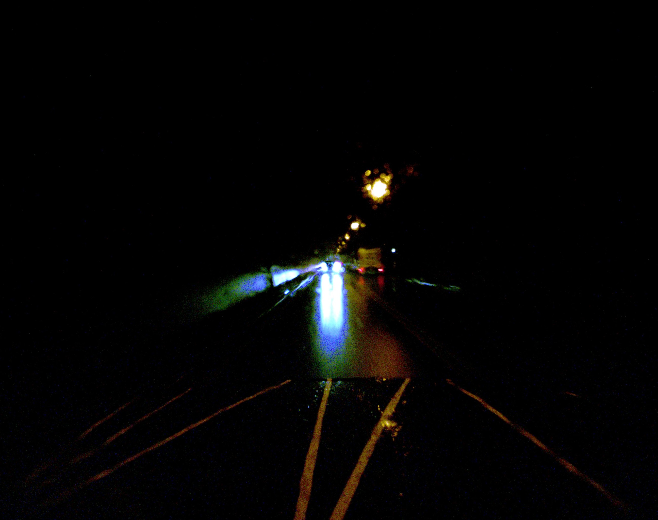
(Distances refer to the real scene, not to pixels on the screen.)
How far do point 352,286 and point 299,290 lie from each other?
135 inches

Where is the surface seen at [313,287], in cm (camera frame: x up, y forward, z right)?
(-159, 1467, -108)

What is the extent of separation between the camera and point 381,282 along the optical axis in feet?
63.5

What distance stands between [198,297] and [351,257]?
47.7 ft

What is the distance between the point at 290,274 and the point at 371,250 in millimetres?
6927

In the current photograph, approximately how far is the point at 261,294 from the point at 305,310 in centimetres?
337

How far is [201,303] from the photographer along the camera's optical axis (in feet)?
19.1

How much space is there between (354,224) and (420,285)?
969 cm

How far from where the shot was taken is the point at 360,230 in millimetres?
26182

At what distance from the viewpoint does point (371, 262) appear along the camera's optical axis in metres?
19.2

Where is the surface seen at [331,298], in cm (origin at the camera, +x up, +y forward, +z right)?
(-160, 1020, 7)

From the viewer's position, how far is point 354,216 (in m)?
17.9

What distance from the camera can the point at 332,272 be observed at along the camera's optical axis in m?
28.1

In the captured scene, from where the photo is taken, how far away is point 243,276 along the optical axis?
347 inches

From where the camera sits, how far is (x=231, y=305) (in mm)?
7419

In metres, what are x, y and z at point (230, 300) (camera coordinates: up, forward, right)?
(-1.20, 7.40, -3.21)

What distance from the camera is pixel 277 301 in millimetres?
9104
